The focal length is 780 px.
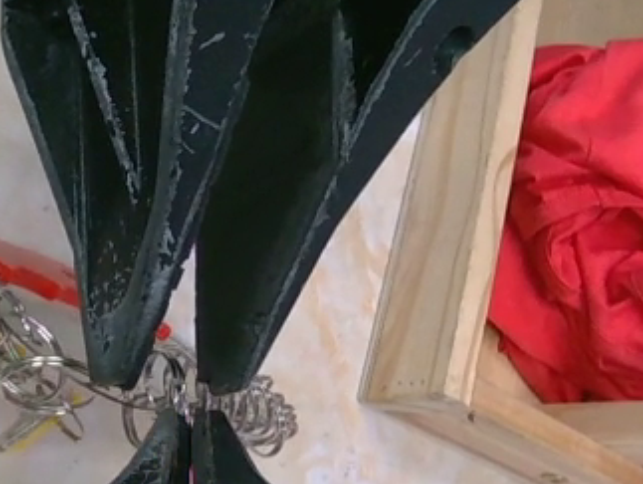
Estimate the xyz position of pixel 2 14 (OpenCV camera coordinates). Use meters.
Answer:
(-0.063, -0.045, 0.152)

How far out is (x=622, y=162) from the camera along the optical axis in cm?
38.6

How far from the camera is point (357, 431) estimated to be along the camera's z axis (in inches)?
13.85

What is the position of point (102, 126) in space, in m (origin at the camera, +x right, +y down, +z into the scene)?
(-0.041, -0.022, 0.146)

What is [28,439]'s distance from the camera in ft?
0.845

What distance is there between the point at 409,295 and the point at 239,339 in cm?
21.6

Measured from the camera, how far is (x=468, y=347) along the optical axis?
12.99 inches

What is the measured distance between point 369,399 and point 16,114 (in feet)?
0.624

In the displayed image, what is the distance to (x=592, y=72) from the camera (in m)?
0.409

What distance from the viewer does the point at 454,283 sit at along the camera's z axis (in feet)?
1.123

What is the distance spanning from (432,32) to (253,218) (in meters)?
0.047

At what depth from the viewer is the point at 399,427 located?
0.368m

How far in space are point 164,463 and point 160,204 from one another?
4.3 centimetres

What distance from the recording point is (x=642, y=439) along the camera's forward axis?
35.8 centimetres

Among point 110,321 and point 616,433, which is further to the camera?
point 616,433

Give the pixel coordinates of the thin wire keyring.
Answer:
[212,399]

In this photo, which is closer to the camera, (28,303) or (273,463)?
(28,303)

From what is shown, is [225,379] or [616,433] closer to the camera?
[225,379]
